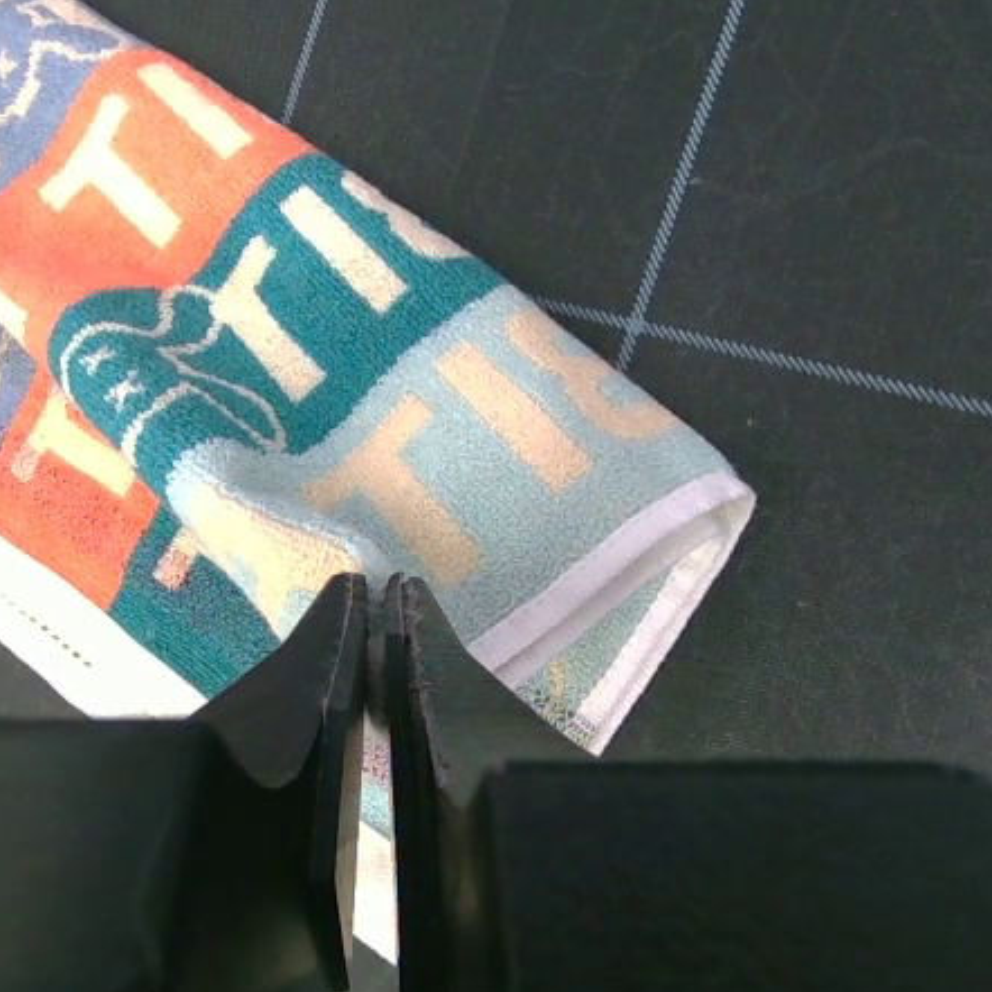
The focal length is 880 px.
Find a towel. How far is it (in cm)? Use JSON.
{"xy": [180, 378], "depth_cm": 19.7}
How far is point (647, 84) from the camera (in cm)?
20.9
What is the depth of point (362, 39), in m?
0.24
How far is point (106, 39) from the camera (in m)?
0.24
